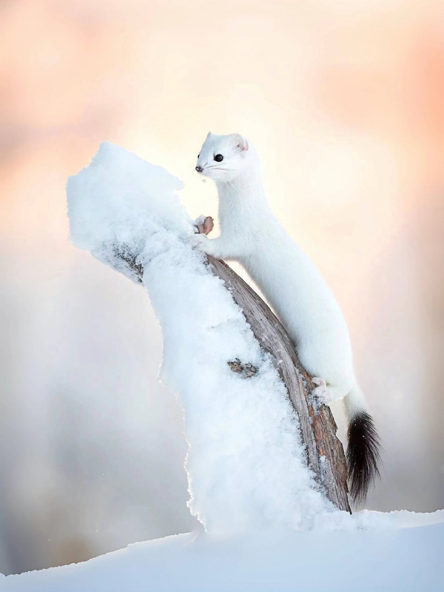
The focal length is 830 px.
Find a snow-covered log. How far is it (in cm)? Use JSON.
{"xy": [215, 355], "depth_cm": 61.9}
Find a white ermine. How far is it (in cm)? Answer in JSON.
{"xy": [287, 292], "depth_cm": 69.4}
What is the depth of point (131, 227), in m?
0.658
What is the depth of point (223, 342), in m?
0.625
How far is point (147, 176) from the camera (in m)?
0.673
